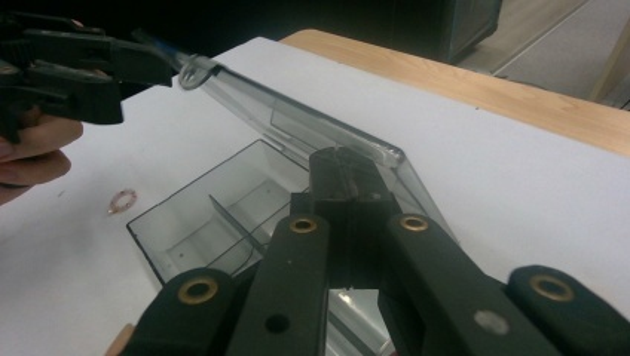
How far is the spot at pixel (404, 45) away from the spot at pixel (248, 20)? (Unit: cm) Just about 91.7 cm.
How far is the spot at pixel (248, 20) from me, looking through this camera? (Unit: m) It's about 0.823 m away.
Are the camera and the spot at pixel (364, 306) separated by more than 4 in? yes
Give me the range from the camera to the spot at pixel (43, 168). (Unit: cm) I'd say 21.4 cm.
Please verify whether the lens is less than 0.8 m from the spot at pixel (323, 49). yes
